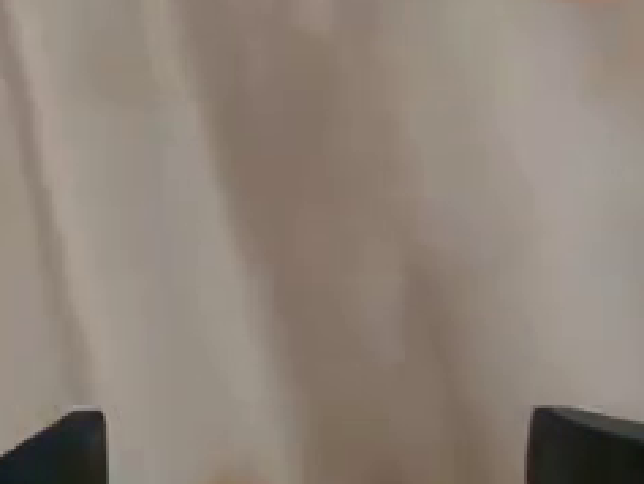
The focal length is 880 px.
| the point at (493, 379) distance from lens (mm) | 232 |
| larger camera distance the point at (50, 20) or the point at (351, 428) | point at (50, 20) |
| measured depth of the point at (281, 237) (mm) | 249 |
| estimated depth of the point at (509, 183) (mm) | 244 |
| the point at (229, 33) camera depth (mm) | 266 |
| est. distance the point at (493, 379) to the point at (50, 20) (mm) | 174 |
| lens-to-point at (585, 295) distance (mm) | 234 |
